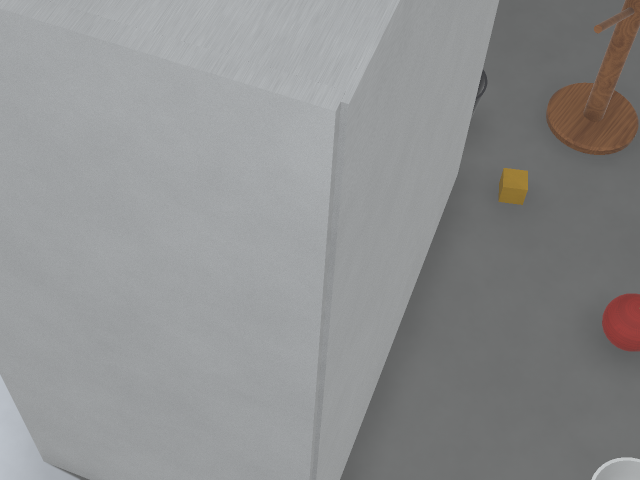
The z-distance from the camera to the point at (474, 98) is 1.08 metres.
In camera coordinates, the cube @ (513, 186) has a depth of 1.16 metres.
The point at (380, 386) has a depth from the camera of 1.04 metres.
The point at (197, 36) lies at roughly 0.44 metres from the camera.
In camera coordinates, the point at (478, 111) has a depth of 1.27 metres.
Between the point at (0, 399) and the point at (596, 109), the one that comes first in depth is the point at (0, 399).
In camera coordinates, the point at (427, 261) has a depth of 1.13 metres.
